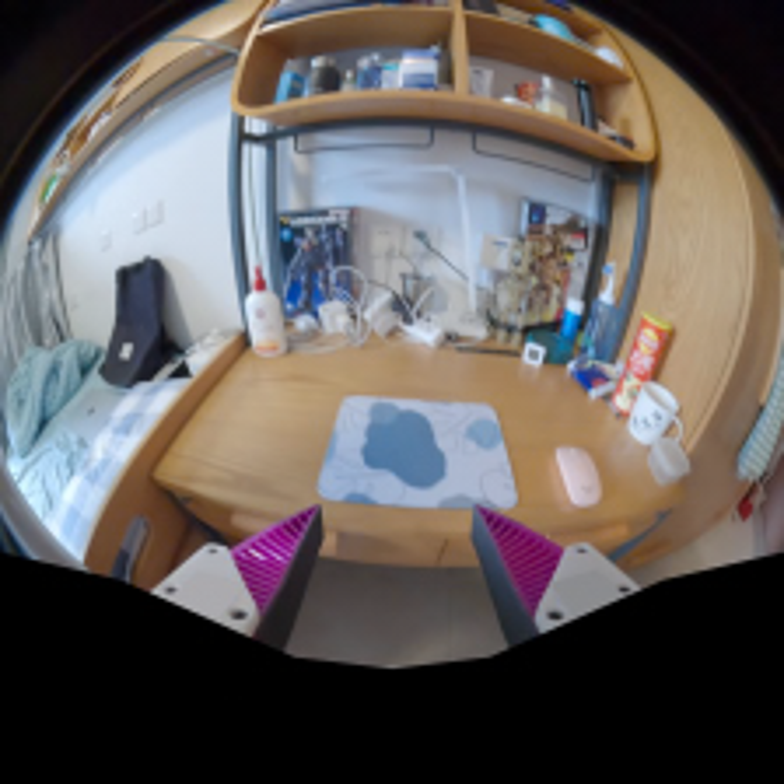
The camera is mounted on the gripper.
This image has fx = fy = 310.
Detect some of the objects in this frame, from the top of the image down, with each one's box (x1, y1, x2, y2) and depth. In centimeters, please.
blue robot figure box: [276, 206, 357, 318], 68.3 cm
white spray bottle: [245, 266, 287, 357], 58.9 cm
blue bottle: [560, 298, 584, 343], 66.0 cm
red chip can: [612, 315, 672, 416], 45.4 cm
white power strip: [399, 318, 444, 346], 68.3 cm
blue patterned mouse pad: [318, 396, 518, 508], 43.4 cm
pink computer mouse: [556, 448, 602, 508], 37.3 cm

